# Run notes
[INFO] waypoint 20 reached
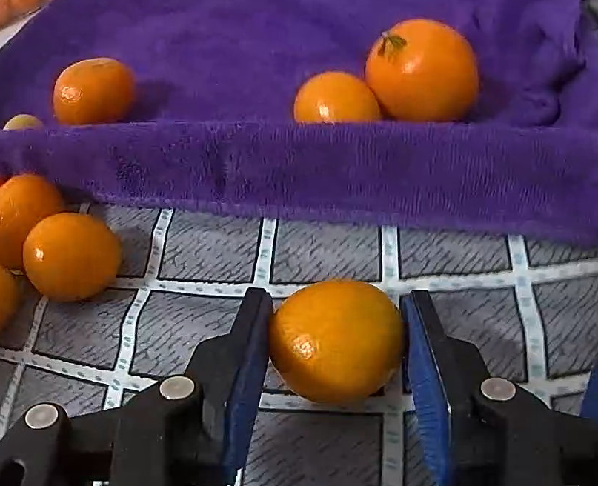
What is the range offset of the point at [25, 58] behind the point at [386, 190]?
0.101 m.
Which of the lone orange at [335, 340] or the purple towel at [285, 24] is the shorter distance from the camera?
The lone orange.
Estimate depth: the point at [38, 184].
0.160 m.
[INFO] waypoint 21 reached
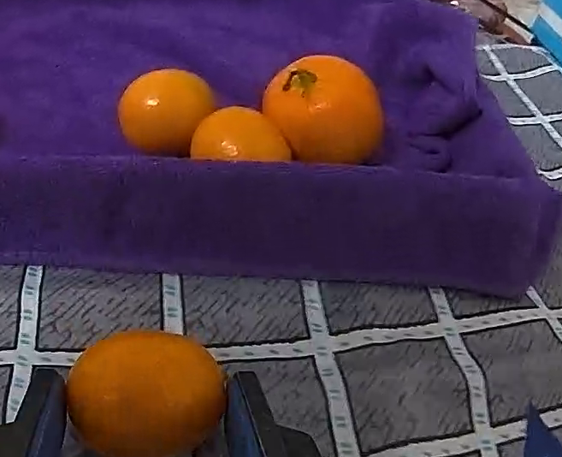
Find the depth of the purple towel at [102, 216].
0.141 m.
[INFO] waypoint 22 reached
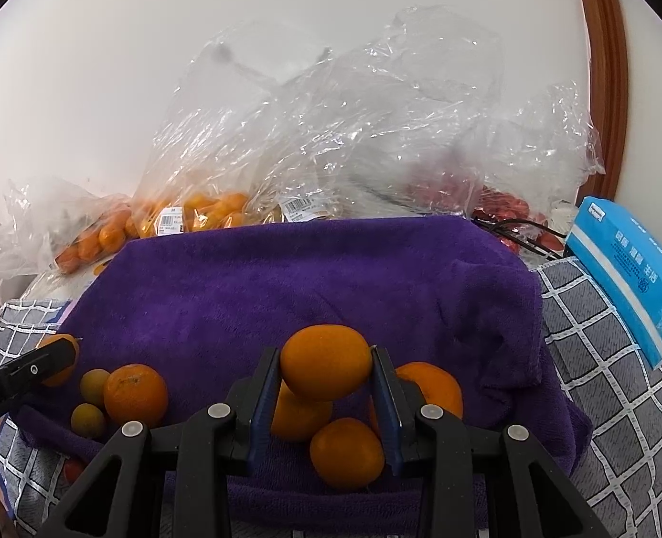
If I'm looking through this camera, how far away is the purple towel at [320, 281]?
0.228 m.
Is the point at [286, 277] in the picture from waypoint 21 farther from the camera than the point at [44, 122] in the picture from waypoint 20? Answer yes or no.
No.
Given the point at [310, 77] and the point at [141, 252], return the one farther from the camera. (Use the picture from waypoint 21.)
The point at [310, 77].
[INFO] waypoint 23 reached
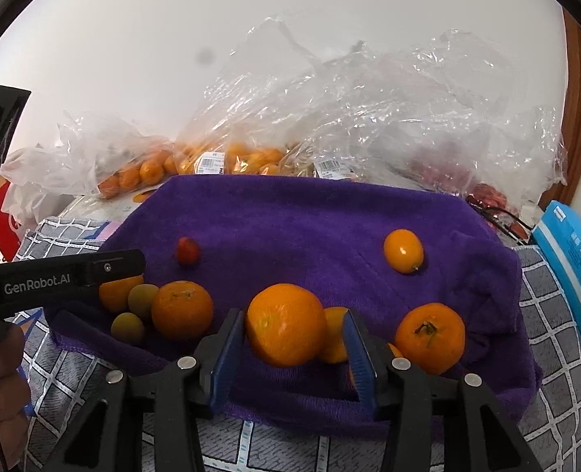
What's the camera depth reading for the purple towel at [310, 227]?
0.236 m.
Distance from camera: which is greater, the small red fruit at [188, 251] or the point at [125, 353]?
The small red fruit at [188, 251].
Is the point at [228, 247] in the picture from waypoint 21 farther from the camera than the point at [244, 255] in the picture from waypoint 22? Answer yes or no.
No.
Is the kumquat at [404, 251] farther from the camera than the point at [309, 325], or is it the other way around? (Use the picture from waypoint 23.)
The kumquat at [404, 251].
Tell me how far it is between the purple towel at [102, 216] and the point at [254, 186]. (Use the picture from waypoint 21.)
0.043 m.
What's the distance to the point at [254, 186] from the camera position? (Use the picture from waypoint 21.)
0.144 m.
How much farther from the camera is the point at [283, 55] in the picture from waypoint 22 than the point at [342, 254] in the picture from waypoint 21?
0.135 m.
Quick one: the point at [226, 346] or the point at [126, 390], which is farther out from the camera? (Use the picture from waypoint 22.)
The point at [226, 346].
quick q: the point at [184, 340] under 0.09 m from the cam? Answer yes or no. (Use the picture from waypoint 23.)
No.
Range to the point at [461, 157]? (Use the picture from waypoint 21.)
0.205 m.
